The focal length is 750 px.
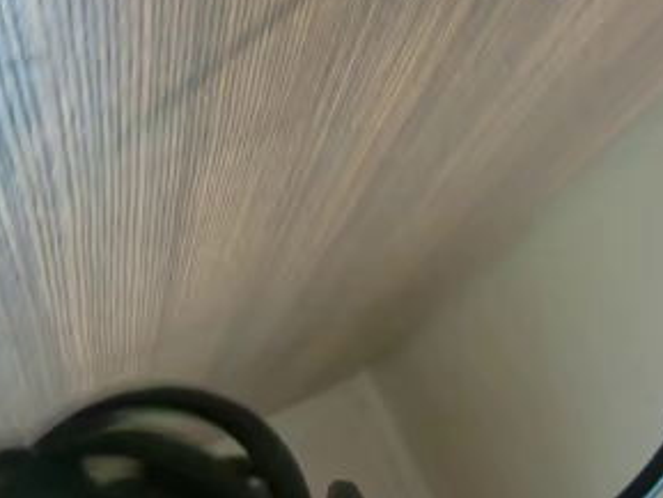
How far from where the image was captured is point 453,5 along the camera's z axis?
0.245 m

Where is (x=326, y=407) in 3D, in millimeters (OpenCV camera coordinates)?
(-7, 215, 1011)

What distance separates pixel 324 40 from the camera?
0.225 m

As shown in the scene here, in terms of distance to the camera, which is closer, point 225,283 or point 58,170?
point 58,170

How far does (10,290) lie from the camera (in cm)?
26.7

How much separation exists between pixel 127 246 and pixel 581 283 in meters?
0.431

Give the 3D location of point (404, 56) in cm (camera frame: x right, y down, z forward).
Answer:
(2.5, -6.7, 26.0)

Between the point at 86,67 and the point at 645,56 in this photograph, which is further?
the point at 645,56

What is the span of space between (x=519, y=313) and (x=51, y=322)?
0.478 meters

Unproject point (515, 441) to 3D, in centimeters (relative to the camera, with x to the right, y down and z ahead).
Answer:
(19.1, 20.1, 77.9)

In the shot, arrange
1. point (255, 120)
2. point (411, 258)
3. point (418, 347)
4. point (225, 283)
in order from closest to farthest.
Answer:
point (255, 120) < point (225, 283) < point (411, 258) < point (418, 347)

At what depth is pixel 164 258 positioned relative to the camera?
0.313m

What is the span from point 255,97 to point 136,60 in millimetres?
52

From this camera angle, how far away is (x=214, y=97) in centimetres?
22.1

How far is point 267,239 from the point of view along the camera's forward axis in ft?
1.167

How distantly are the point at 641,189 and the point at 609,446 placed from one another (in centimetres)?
25.4

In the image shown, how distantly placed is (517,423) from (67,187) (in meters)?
0.633

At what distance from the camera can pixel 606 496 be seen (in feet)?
2.251

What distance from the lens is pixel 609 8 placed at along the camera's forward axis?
0.310 metres

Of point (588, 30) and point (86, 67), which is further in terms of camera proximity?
point (588, 30)

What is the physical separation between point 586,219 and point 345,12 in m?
0.414

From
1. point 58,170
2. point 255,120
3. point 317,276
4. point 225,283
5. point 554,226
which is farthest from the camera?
point 554,226

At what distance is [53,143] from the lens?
20.2cm
